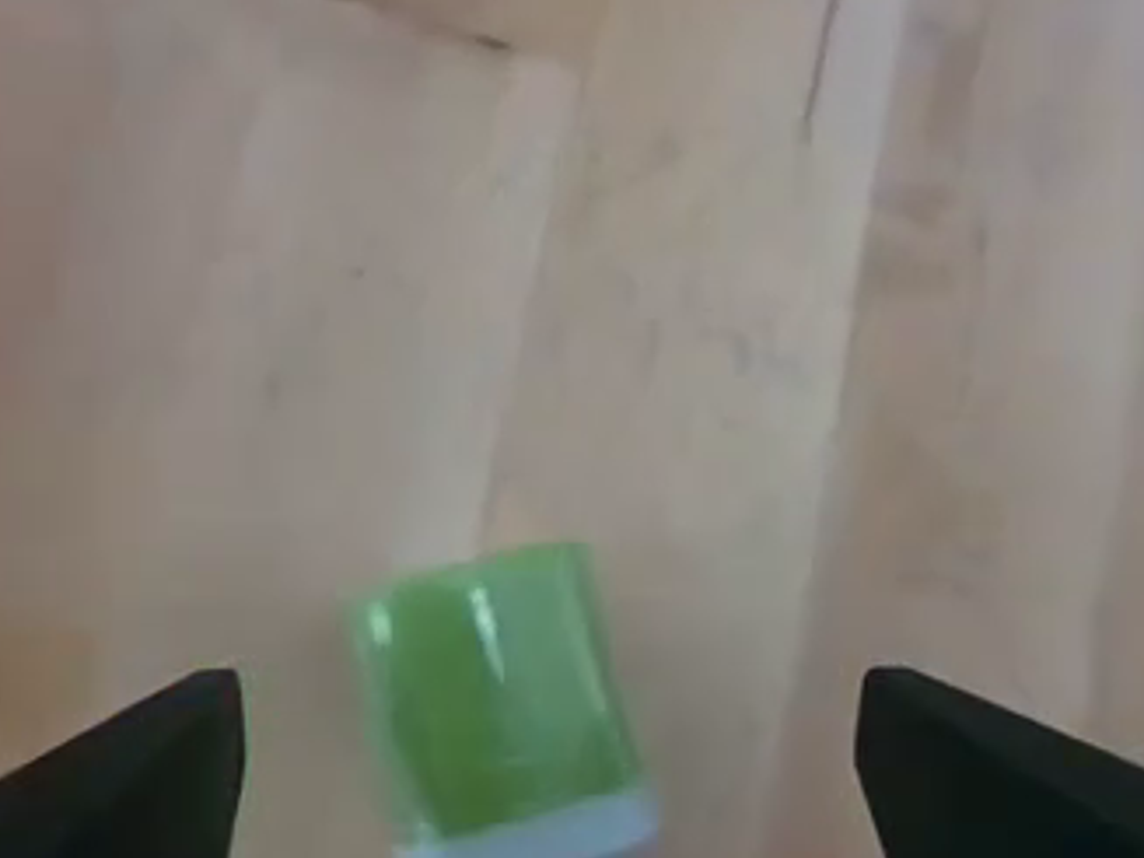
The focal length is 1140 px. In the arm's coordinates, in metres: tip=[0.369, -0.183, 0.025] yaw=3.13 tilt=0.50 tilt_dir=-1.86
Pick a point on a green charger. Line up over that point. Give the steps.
Green charger: pixel (505, 723)
Going straight down, the gripper lands at: (545, 706)
Offset right in the picture ~ -0.004 m
Offset up in the picture ~ -0.002 m
Picture right, in the arm's axes = (cos(yaw), sin(yaw)) = (cos(3.13), sin(3.13)) = (-1.000, 0.012)
Picture up, in the arm's axes = (-sin(yaw), cos(yaw)) = (-0.012, -1.000)
Move = offset right * picture right + offset up * picture up = -0.004 * (-1.000, 0.012) + (-0.002) * (-0.012, -1.000) = (0.004, 0.002) m
Goal = tip + move = (0.369, -0.183) + (0.004, 0.002) = (0.373, -0.181) m
Length of the move = sqrt(0.004**2 + 0.002**2) = 0.004 m
Lined up before moving (within 0.02 m)? 0.004 < 0.02, so yes
